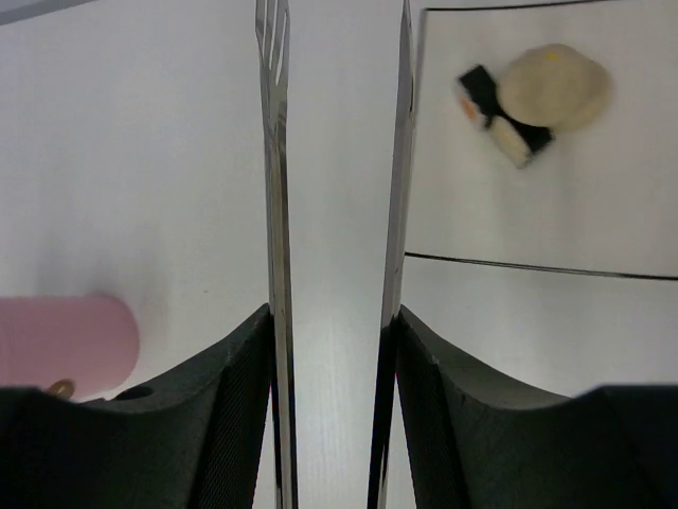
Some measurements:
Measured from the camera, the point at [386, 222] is 0.37 meters away.
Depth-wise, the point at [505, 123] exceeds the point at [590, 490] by 0.27 meters.
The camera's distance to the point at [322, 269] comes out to 0.38 meters.
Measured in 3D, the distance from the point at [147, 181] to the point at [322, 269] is 0.23 meters.
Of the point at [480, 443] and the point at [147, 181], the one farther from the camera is the point at [147, 181].
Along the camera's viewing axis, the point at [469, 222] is 0.34 meters out.
